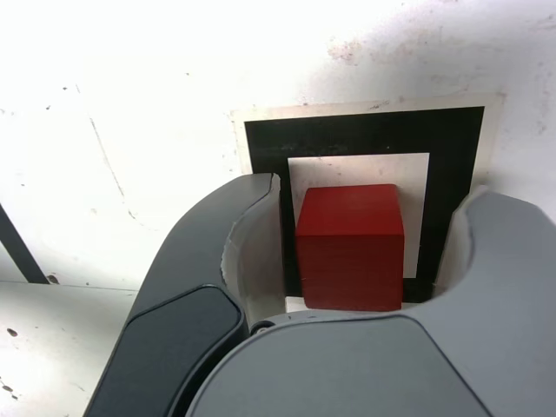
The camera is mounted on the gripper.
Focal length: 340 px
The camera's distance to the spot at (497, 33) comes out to 118 mm.
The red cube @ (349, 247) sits 128 mm from the camera.
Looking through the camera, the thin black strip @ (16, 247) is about 233 mm away.
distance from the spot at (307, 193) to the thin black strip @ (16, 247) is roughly 211 mm
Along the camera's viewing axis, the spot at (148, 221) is 195 mm out.
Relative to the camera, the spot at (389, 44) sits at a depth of 126 mm.
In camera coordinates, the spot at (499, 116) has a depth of 131 mm.
